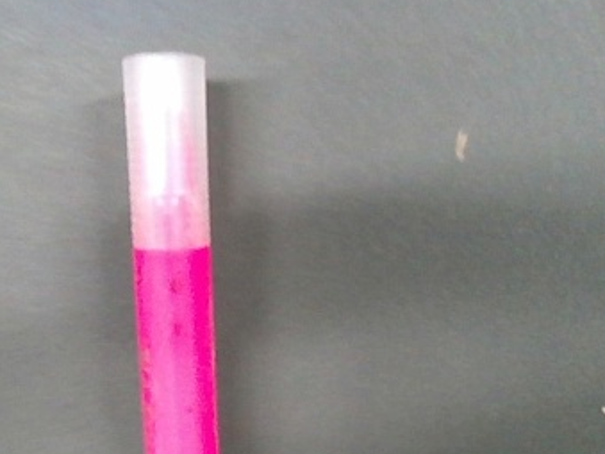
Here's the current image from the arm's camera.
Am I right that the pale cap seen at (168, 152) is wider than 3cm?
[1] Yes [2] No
2
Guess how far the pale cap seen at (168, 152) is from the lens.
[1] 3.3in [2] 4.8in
2
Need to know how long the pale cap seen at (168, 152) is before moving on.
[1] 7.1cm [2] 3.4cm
2
